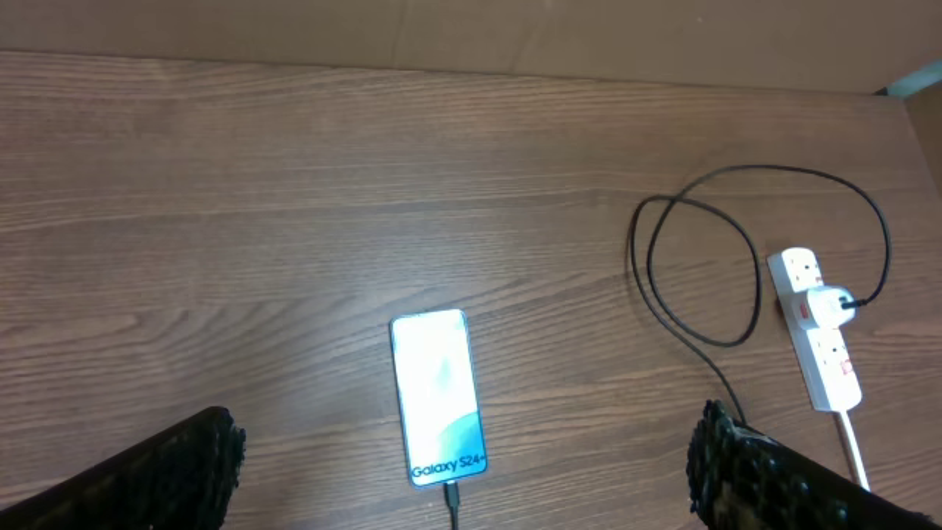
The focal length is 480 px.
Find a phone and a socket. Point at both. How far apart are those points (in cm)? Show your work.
Phone: at (443, 429), depth ≈ 45.8 cm
Socket: at (822, 354), depth ≈ 60.1 cm
Difference in the image plane ≈ 47.4 cm
Depth difference = 60.1 - 45.8 = 14.3 cm
Straight-line distance = √(difference in the image plane² + depth difference²) = √(47.4² + 14.3²) = 49.5 cm
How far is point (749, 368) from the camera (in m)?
0.595
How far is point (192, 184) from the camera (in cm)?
45.4
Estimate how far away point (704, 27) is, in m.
0.567
